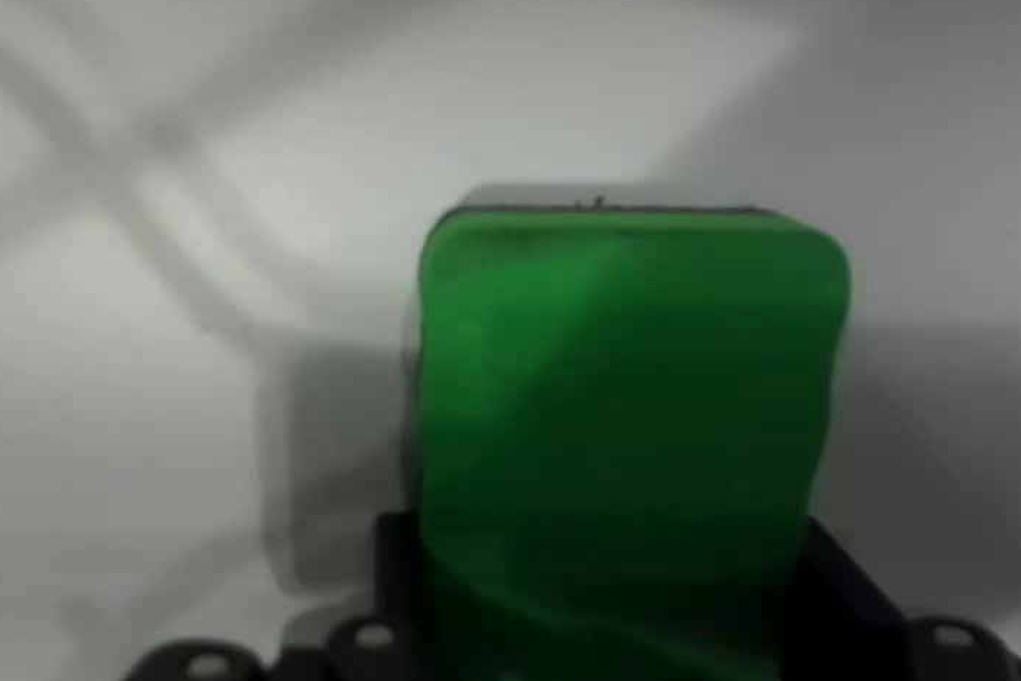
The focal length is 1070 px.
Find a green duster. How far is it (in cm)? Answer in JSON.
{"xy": [629, 413], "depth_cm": 13.9}
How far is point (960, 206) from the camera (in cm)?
15.0
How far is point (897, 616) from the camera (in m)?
0.131
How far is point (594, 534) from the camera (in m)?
0.145
